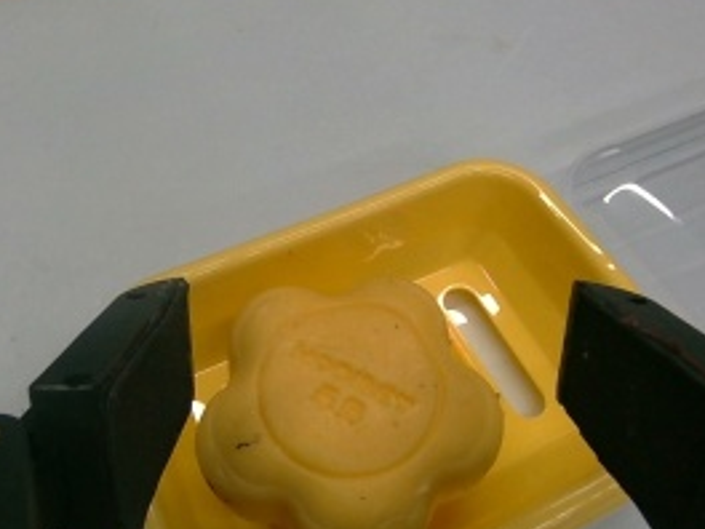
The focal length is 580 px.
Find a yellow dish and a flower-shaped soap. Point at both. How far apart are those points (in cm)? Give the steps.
Yellow dish: pixel (471, 231), depth ~ 17.2 cm
Flower-shaped soap: pixel (351, 426), depth ~ 11.4 cm
Difference in the image plane ~ 5.9 cm
Depth difference = 17.2 - 11.4 = 5.8 cm
Distance = sqrt(difference in the image plane**2 + depth difference**2) = sqrt(5.9**2 + 5.8**2) = 8.3 cm
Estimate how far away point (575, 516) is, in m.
0.117
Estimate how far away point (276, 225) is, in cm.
19.5
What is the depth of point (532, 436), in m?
0.153
